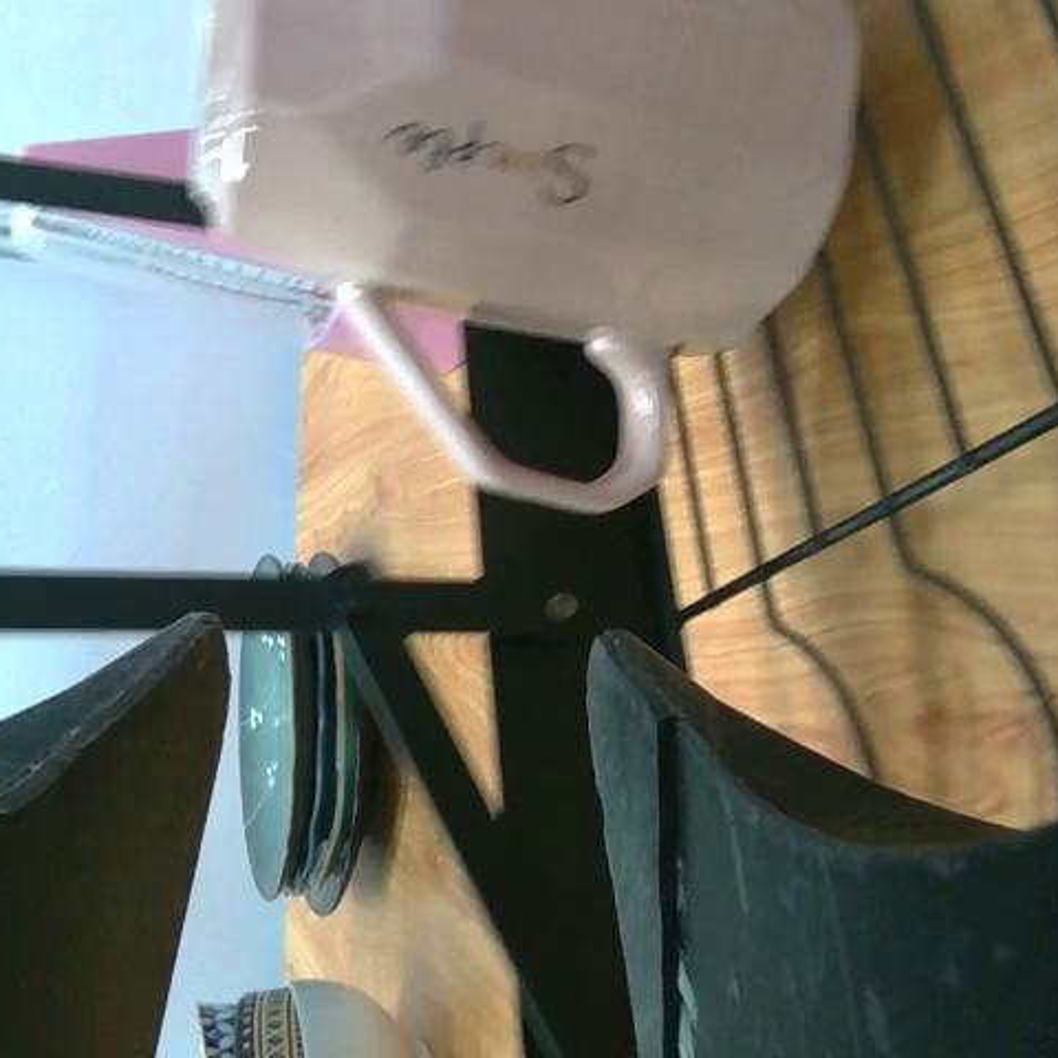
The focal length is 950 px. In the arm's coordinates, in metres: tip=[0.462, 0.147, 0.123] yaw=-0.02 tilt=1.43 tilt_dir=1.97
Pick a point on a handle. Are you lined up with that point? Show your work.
Handle: pixel (629, 358)
Spot straight below the gripper: (934, 660)
Offset right in the image ≈ -0.020 m
Offset up in the image ≈ 0.065 m
Image right, in the arm's axes = (cos(yaw), sin(yaw)) = (cos(-0.02), sin(-0.02)) = (1.000, -0.020)
Image up, in the arm's axes = (-sin(yaw), cos(yaw)) = (0.020, 1.000)
Move = offset right × image right + offset up × image up = -0.020 × (1.000, -0.020) + 0.065 × (0.020, 1.000) = (-0.019, 0.065) m
Goal = tip + move = (0.462, 0.147) + (-0.019, 0.065) = (0.443, 0.212) m
Distance to move = √((-0.019)² + 0.065²) = 0.068 m
Lined up (within 0.02 m)? 0.068 ≥ 0.02, so no
